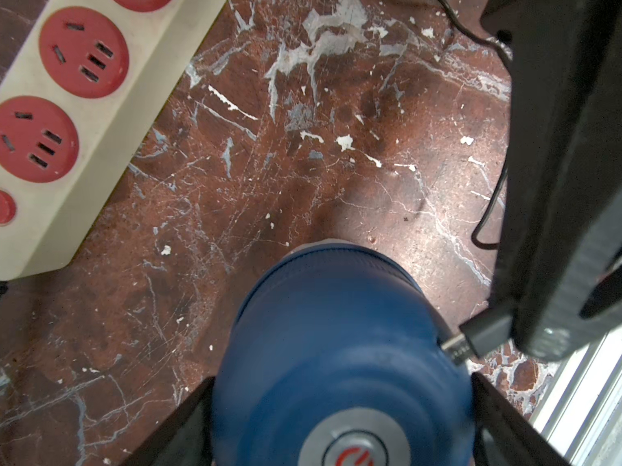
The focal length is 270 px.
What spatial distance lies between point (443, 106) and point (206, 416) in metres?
0.194

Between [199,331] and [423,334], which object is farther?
[199,331]

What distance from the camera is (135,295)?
181 mm

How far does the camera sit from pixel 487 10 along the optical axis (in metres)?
0.081

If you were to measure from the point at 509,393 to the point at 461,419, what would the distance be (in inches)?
6.94

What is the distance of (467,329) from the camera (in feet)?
0.227

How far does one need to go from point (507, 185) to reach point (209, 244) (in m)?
0.161

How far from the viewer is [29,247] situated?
148 millimetres

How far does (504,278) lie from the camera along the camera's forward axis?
6.9 centimetres

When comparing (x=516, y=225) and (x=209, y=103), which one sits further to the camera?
(x=209, y=103)

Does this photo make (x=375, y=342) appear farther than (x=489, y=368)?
No

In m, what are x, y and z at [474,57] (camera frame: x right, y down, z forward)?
(0.106, -0.106, 0.167)

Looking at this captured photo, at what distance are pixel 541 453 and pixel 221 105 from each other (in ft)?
0.636

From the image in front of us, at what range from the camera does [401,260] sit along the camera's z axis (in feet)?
0.592

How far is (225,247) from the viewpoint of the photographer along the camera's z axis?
0.179 metres

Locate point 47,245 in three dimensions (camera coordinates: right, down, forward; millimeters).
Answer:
(-132, 6, 153)

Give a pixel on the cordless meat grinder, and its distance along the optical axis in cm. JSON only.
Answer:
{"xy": [343, 329], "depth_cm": 7.1}

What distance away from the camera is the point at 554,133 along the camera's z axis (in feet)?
0.183

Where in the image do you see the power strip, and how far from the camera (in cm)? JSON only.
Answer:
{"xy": [34, 132], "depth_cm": 14.1}

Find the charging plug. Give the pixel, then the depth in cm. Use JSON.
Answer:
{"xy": [473, 336], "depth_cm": 6.8}
